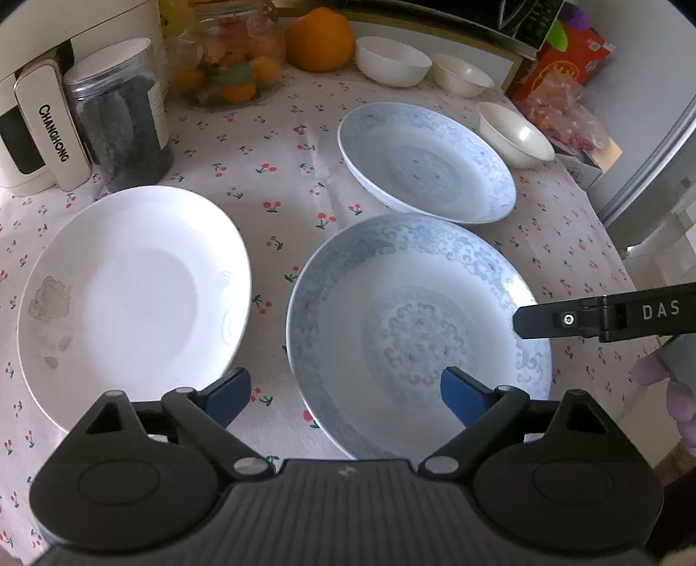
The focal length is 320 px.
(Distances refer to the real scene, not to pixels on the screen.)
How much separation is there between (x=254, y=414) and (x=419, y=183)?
0.234m

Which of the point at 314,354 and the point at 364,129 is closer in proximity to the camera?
the point at 314,354

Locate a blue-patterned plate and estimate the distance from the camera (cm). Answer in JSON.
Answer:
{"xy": [418, 334], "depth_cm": 20.7}

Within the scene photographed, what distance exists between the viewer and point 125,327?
0.174 m

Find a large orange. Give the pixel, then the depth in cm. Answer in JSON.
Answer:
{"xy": [320, 38], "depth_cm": 31.8}

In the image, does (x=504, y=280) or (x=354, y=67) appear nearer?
(x=504, y=280)

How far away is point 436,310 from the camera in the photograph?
218mm

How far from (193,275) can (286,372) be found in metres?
0.090

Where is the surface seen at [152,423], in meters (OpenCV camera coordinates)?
(-0.058, 0.039, 0.078)

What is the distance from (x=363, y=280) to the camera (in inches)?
8.63

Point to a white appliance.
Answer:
(38,131)

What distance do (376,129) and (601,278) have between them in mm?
310

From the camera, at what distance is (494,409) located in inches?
3.19

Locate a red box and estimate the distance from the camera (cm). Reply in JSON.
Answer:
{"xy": [560, 66], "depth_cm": 52.6}

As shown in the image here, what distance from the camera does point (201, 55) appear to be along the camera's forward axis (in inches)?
8.86

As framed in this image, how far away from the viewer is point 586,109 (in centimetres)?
51.8

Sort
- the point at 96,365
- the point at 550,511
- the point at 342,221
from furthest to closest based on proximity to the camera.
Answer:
the point at 342,221
the point at 96,365
the point at 550,511

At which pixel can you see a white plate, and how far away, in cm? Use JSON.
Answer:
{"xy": [131, 300], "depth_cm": 18.3}

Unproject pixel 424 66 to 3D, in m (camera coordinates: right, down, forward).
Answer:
(0.112, -0.329, 0.371)

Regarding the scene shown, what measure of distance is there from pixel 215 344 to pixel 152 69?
0.674ft

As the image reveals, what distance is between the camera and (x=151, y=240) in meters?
0.201

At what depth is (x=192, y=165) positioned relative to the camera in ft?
0.813
